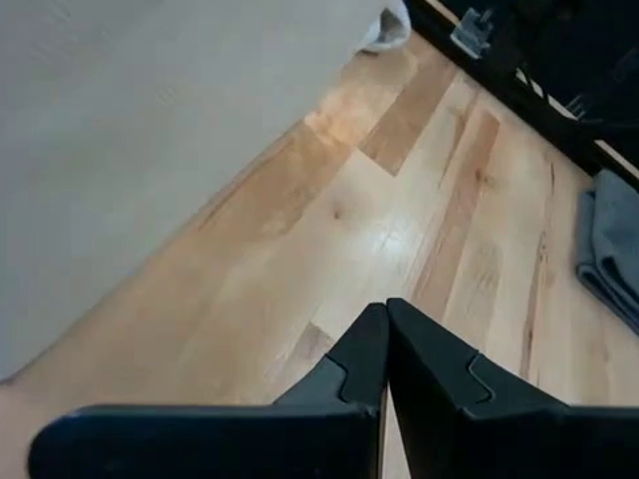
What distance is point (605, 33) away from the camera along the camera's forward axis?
1.872ft

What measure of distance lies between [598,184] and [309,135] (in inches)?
16.07

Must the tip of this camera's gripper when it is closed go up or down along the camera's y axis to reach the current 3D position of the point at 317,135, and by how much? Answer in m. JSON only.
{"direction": "up", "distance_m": 0.110}

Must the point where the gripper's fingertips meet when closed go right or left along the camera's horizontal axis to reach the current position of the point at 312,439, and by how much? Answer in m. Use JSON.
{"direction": "left", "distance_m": 0.019}

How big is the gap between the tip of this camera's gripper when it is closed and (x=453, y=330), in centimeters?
23.0

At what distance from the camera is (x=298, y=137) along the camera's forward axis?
1.174 feet

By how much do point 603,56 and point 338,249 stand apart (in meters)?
0.547

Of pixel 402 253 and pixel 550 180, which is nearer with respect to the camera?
pixel 402 253

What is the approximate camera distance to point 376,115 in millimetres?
430

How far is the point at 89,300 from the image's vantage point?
0.210 meters

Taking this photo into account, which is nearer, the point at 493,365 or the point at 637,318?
the point at 493,365

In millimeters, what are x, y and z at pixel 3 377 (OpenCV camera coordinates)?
(-129, 57, 185)

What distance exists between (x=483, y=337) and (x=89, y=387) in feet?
0.871

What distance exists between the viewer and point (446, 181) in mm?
423

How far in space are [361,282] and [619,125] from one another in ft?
1.780

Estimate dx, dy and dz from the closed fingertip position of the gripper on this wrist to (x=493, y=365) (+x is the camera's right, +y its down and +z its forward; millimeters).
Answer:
(10, 1, -40)

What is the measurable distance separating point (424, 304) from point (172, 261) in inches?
7.07

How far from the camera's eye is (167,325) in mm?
231

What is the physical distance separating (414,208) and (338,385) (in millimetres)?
329

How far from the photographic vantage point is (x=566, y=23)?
0.540 metres

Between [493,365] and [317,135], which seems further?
[317,135]

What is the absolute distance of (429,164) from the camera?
1.396 feet

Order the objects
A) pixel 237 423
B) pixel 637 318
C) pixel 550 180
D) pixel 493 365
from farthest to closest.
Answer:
pixel 550 180 → pixel 637 318 → pixel 493 365 → pixel 237 423

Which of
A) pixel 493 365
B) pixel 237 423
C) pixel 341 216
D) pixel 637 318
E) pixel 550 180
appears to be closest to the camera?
pixel 237 423

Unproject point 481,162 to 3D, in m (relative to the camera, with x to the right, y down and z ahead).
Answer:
(0.184, -0.087, 0.478)

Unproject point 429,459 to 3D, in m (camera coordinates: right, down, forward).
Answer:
(0.018, 0.037, 0.070)

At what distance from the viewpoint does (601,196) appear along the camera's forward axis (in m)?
0.513
